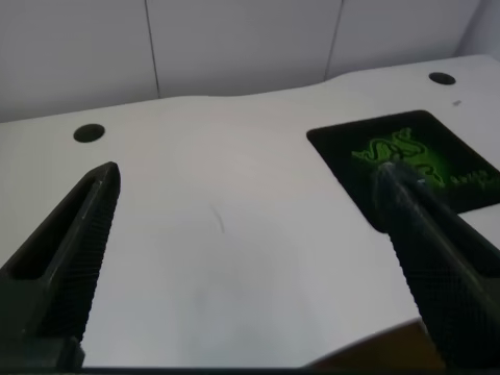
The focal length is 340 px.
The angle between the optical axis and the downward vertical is 43°.
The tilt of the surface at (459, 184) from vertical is 90°.
